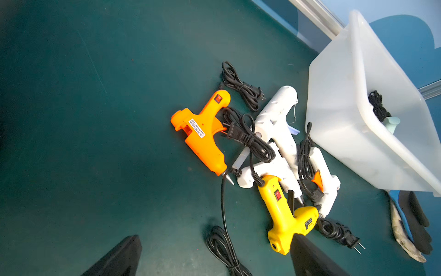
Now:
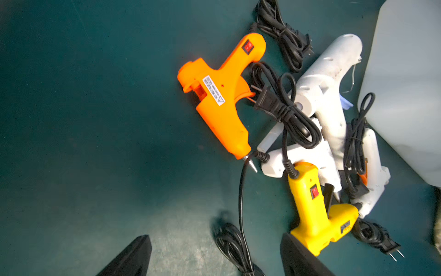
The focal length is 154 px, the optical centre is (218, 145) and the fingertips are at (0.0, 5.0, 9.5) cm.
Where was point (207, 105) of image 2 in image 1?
[193, 138]
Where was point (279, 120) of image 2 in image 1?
[245, 145]
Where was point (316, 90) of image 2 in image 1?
[268, 123]
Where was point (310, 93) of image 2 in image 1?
[264, 125]
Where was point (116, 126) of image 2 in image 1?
[127, 156]
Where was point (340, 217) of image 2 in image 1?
[303, 215]
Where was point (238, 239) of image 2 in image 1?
[223, 237]
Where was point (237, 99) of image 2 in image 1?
[213, 133]
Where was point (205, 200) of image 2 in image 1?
[196, 210]
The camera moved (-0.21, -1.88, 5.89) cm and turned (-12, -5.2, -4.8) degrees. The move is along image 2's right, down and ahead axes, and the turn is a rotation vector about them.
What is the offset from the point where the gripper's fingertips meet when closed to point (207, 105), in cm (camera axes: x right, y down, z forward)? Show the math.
Match in image 1: (193, 138)
Lens distortion: small
Without the rotation = (193, 138) rotated by (12, 5.2, 4.8) degrees = (209, 104)
Disparity in x = 209 - 207 = 2 px, too small to triangulate
Estimated depth ≈ 14.0 cm
Right of the camera ≈ -1.0 cm
Down from the camera ≈ -3.4 cm
Offset = (right, down, depth) - fingertips = (-1.0, -3.4, 14.0) - (0.0, 5.0, 9.5) = (-1.0, -8.4, 4.5) cm
Would closing now pinch that exact spot? no
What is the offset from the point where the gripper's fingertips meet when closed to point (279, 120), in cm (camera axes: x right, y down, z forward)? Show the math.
Match in image 1: (245, 145)
Lens distortion: small
Without the rotation = (245, 145) rotated by (12, 5.2, 4.8) degrees = (262, 115)
Disparity in x = 262 - 279 = -17 px
Pixels from centre = 262 - 218 = 44 px
Depth = (focal length · move right - pixels from centre · move ahead) / disparity = (154 · (-0.21) - 44 · 5.89) / (-17) = (-32.34 - 259.16) / (-17) = -291.5 / (-17) = 17.1 cm
Right of the camera ≈ 6.8 cm
Down from the camera ≈ -2.6 cm
Offset = (right, down, depth) - fingertips = (6.8, -2.6, 17.1) - (0.0, 5.0, 9.5) = (6.8, -7.6, 7.6) cm
Would closing now pinch that exact spot? no
